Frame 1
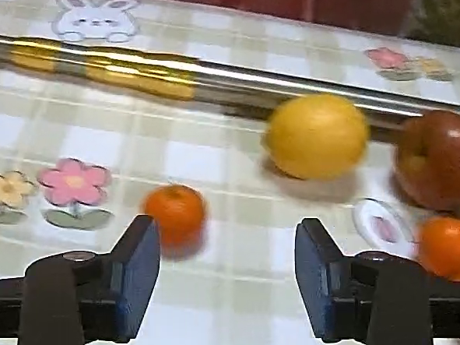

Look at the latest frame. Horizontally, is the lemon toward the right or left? Right.
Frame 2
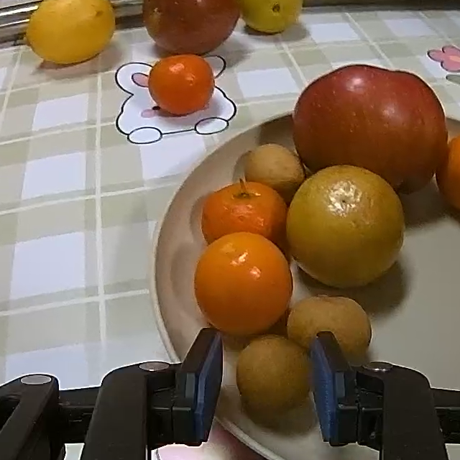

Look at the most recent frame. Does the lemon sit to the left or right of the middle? Left.
